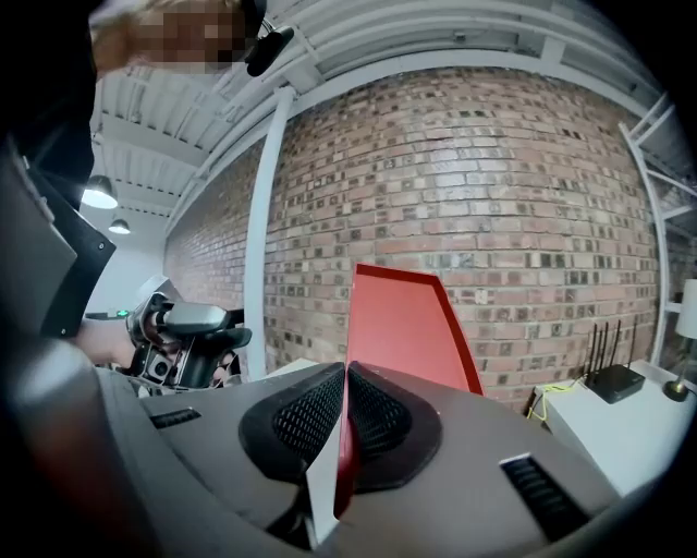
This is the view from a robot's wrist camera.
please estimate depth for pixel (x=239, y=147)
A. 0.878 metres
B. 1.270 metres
B
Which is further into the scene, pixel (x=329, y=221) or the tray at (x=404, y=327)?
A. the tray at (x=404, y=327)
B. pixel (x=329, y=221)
B
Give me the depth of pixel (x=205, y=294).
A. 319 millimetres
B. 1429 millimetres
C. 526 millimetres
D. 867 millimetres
B
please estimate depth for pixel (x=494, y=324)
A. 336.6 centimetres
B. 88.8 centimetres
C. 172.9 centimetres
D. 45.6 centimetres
D
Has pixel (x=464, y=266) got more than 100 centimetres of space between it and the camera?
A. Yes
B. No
B
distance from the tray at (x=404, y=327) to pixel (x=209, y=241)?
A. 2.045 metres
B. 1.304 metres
A
